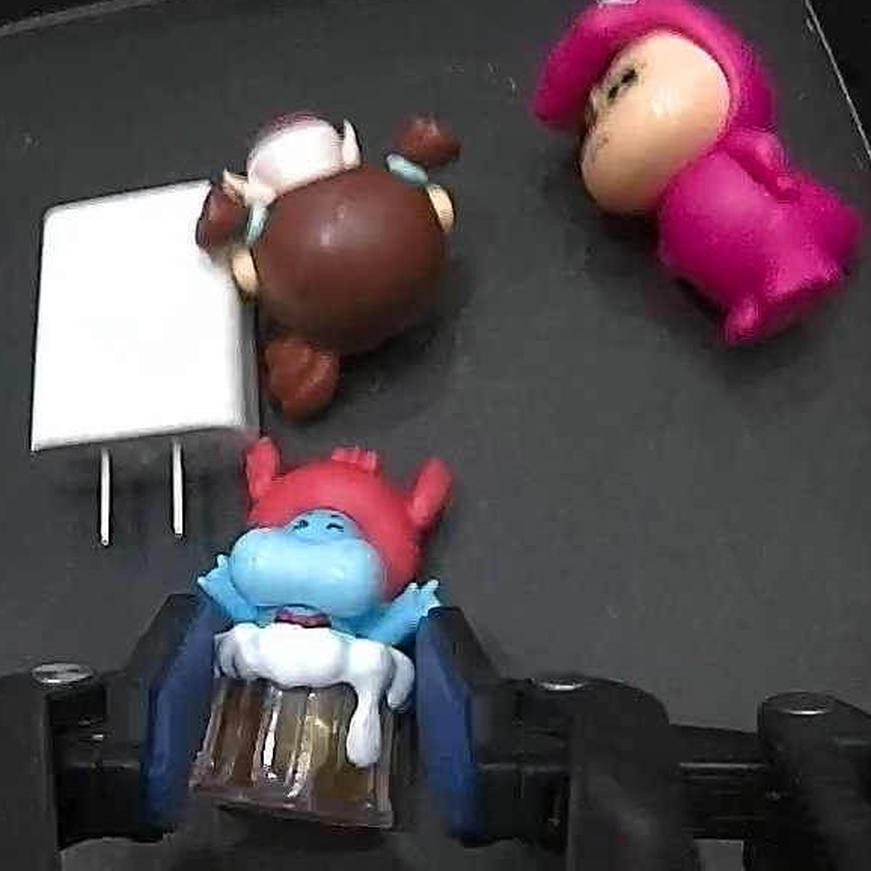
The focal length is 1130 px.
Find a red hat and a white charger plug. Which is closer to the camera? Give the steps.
Red hat: at (354, 495), depth ≈ 14.3 cm
White charger plug: at (134, 345), depth ≈ 17.9 cm
Comparison: 14.3 < 17.9
Closer to the camera: red hat
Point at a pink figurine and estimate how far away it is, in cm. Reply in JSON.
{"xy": [707, 195], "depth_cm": 16.9}
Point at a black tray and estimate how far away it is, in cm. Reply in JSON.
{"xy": [737, 511], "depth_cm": 16.9}
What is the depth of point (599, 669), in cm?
16.2
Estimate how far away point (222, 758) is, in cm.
12.5
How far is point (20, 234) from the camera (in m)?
0.218
